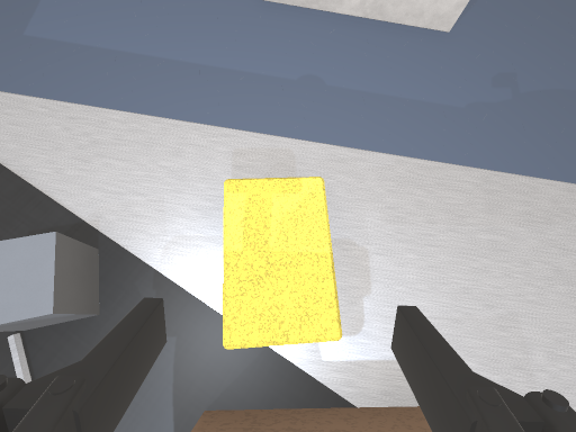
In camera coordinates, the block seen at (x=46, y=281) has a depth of 0.16 metres.
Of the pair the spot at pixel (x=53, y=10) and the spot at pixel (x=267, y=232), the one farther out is the spot at pixel (x=53, y=10).
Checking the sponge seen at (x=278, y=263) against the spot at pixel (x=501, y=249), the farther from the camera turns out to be the spot at pixel (x=501, y=249).
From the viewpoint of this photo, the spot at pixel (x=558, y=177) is 1.08 metres away.
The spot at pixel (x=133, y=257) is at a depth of 0.21 metres.
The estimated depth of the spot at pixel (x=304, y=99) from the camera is 1.11 metres.
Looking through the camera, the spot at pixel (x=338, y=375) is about 0.19 metres away.
